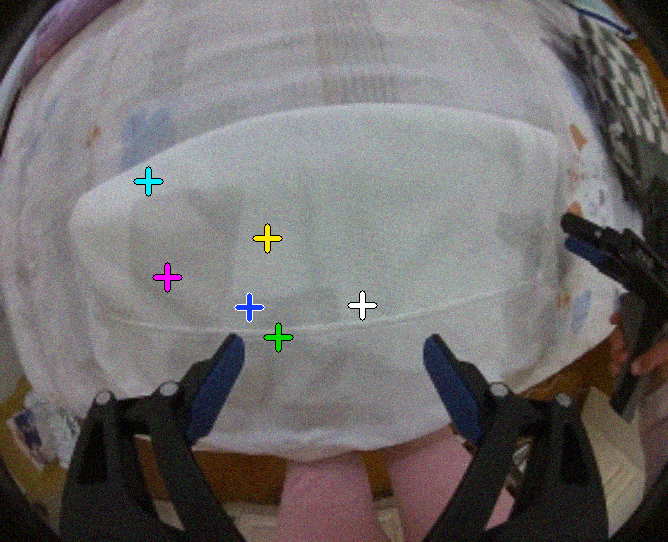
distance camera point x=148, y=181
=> 16.3 centimeters
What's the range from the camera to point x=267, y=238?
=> 16.8 centimeters
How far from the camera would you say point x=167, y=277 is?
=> 16.8 centimeters
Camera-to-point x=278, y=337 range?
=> 17.9 centimeters
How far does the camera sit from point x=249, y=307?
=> 17.5 centimeters
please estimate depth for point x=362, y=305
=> 17.8 centimeters
